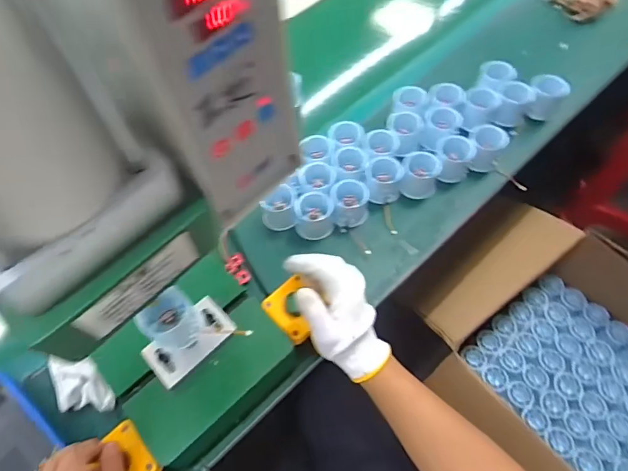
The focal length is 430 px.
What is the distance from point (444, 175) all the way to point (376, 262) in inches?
7.69

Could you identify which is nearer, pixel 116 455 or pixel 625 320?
pixel 116 455

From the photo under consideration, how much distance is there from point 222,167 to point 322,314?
0.854 feet

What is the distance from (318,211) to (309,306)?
202mm

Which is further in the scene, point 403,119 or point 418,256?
point 403,119

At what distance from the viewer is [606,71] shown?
86.0cm

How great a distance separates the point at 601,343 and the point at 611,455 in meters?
0.24

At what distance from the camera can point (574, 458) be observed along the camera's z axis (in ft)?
3.06

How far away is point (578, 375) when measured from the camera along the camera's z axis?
101.7 centimetres

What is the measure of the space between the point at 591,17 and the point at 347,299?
2.744ft

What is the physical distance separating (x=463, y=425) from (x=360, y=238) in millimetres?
273

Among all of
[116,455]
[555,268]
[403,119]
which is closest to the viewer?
[116,455]

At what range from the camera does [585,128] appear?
4.779 feet

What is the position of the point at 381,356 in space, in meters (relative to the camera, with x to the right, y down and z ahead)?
(0.080, 0.147, 0.523)

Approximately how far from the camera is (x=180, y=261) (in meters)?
0.27

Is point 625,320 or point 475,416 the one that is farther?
point 625,320

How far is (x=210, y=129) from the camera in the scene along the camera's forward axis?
0.24m

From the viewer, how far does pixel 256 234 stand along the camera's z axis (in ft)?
2.18

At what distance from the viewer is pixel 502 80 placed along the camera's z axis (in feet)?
2.48

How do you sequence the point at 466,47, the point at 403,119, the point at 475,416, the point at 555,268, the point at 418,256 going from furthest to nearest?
the point at 555,268
the point at 466,47
the point at 475,416
the point at 403,119
the point at 418,256

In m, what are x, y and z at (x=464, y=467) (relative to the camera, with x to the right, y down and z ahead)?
(0.162, 0.252, 0.476)

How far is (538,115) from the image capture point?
774mm

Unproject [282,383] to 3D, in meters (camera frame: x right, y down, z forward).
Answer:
(-0.041, 0.189, 0.544)
